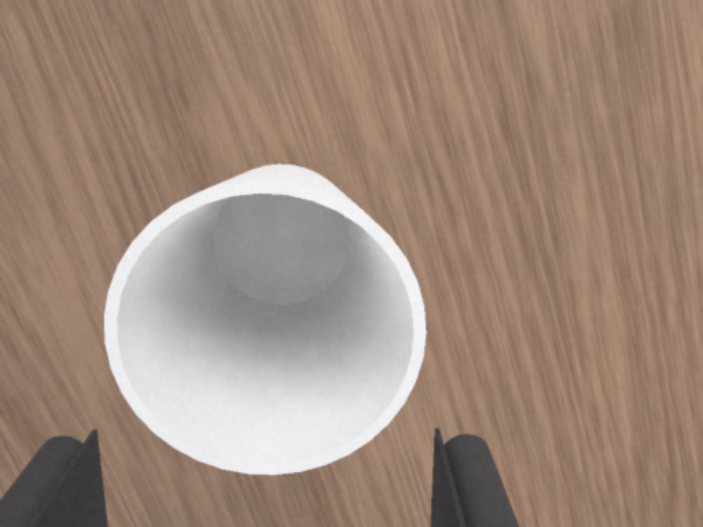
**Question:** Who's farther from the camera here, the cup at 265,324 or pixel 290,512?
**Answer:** pixel 290,512

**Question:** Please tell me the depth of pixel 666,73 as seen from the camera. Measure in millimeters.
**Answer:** 242

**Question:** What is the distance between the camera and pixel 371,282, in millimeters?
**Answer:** 216

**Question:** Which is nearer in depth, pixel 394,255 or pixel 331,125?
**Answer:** pixel 394,255

